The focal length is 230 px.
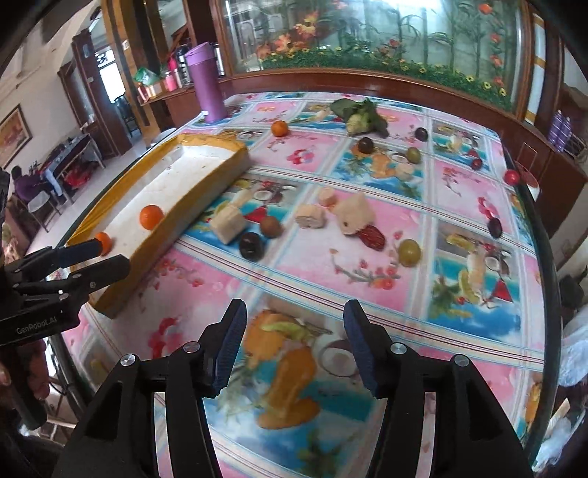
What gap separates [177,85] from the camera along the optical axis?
133.1 cm

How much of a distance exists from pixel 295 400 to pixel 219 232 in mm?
167

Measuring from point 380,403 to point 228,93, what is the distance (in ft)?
5.62

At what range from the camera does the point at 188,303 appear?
196mm

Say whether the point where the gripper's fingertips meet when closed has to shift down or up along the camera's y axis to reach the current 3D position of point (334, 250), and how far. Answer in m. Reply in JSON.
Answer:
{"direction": "up", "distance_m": 0.032}

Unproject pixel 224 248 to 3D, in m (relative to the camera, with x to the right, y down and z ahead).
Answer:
(-0.072, 0.003, 0.234)

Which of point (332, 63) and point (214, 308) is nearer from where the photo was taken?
point (214, 308)

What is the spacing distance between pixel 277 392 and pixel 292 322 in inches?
2.33

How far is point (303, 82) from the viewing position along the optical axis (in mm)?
1068

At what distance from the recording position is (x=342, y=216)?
206mm

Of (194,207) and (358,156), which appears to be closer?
(194,207)

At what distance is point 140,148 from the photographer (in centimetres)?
269.9

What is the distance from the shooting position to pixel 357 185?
27.1cm

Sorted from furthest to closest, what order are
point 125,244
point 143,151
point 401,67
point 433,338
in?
point 143,151 → point 401,67 → point 125,244 → point 433,338

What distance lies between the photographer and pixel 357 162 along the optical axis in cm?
30.3

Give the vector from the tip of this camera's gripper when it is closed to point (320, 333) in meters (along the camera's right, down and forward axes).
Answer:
(0.021, 0.033, 0.039)

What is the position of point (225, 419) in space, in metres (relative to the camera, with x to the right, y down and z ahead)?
(-0.051, 0.132, 0.129)

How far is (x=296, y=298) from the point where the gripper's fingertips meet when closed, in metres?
0.06

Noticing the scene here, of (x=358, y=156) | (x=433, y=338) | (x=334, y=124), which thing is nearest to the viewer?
(x=433, y=338)

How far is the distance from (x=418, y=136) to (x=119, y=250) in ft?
1.74

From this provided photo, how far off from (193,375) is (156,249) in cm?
20.3

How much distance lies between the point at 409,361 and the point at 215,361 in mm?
70

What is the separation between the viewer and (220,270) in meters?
0.22

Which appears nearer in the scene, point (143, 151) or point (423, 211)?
point (423, 211)

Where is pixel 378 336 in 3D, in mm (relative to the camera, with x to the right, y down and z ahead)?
(35, 37, 83)

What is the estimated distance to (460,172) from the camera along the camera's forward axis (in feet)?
0.91

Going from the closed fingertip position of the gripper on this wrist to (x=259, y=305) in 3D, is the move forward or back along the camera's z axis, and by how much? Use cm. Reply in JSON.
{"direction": "forward", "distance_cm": 6.1}
